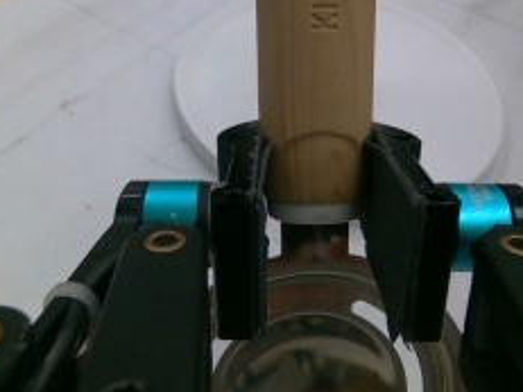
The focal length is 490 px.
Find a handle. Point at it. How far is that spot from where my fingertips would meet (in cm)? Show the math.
Where the fingertips would meet: at (309, 173), depth ≈ 11.4 cm
Handle: at (315, 14), depth ≈ 9.1 cm
Ahead = object depth − fingertip depth = 9.1 − 11.4 = -2.3 cm
Right of the fingertips ≈ -0.1 cm
Down from the fingertips ≈ -3.1 cm
Distance = √(ahead² + right² + down²) = √((-2.3)² + (-0.1)² + (-3.1)²) = 3.9 cm
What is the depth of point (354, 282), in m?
0.090
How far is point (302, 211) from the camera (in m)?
0.099
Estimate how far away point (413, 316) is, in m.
0.078
